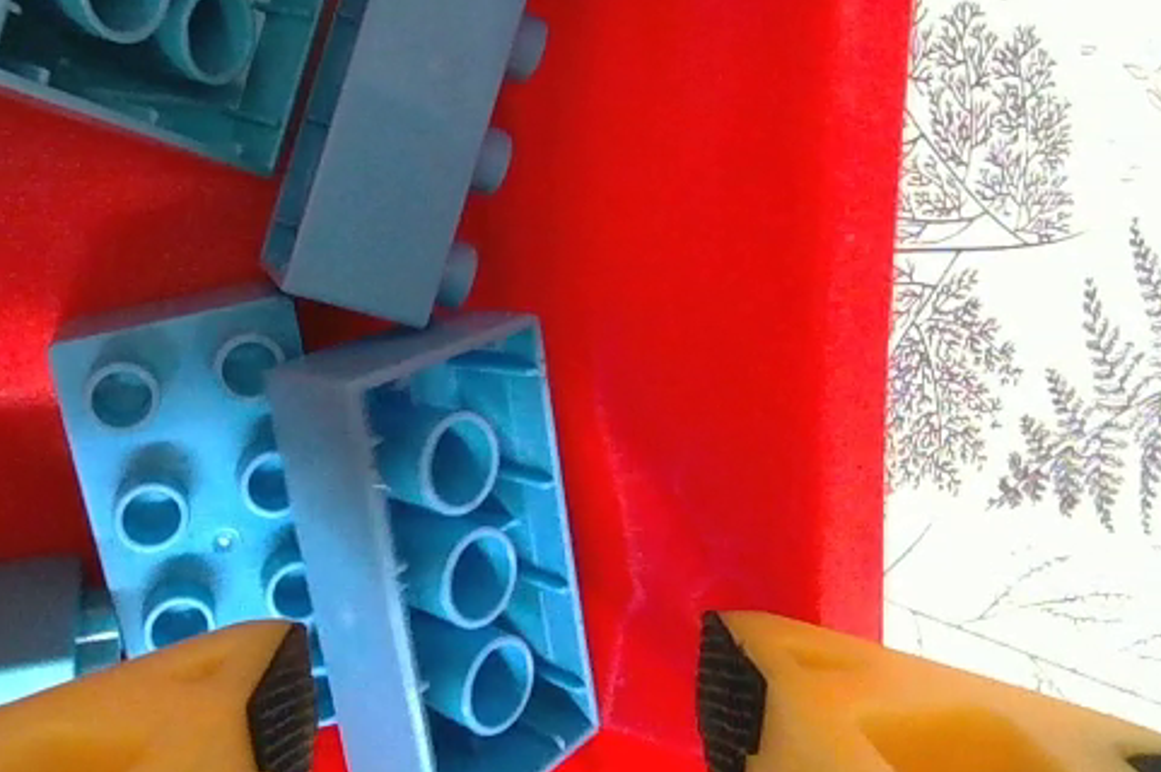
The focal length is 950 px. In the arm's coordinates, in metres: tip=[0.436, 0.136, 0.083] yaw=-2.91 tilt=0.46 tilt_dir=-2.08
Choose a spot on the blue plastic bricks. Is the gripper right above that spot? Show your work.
Blue plastic bricks: at (416, 61)
Spot straight below the gripper: (441, 571)
Offset right in the picture ≈ -0.001 m
Offset up in the picture ≈ 0.063 m
Picture right, in the arm's axes = (cos(yaw), sin(yaw)) = (cos(-2.91), sin(-2.91)) = (-0.973, -0.230)
Picture up, in the arm's axes = (-sin(yaw), cos(yaw)) = (0.230, -0.973)
Move = offset right · picture right + offset up · picture up = -0.001 · (-0.973, -0.230) + 0.063 · (0.230, -0.973) = (0.015, -0.061) m
Target = tip + move = (0.436, 0.136) + (0.015, -0.061) = (0.451, 0.075) m
Length of the move = √(0.015² + (-0.061)²) = 0.063 m
Lined up (within 0.02 m)? 0.063 ≥ 0.02, so no
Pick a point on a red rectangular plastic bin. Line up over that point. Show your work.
Red rectangular plastic bin: at (754, 85)
Spot straight below the gripper: (441, 571)
Offset right in the picture ≈ 0.029 m
Offset up in the picture ≈ 0.057 m
Picture right, in the arm's axes = (cos(yaw), sin(yaw)) = (cos(-2.91), sin(-2.91)) = (-0.973, -0.230)
Picture up, in the arm's axes = (-sin(yaw), cos(yaw)) = (0.230, -0.973)
Move = offset right · picture right + offset up · picture up = 0.029 · (-0.973, -0.230) + 0.057 · (0.230, -0.973) = (-0.015, -0.062) m
Target = tip + move = (0.436, 0.136) + (-0.015, -0.062) = (0.421, 0.074) m
Length of the move = √((-0.015)² + (-0.062)²) = 0.064 m
Lined up before moving (within 0.02 m)? 0.064 ≥ 0.02, so no
